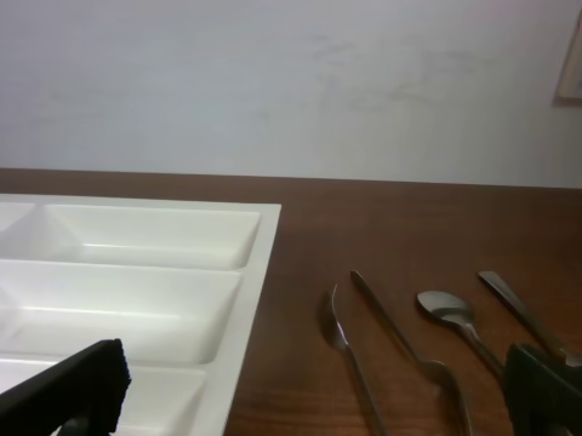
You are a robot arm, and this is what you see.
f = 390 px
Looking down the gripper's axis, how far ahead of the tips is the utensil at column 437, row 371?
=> Something like 156 mm.
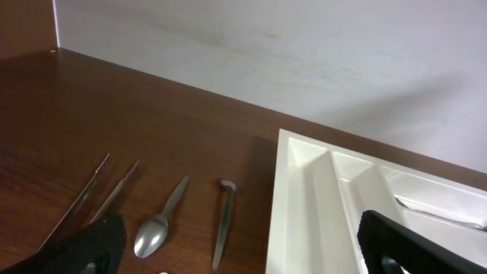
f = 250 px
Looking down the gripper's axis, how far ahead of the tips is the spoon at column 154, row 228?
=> Something like 119 mm.
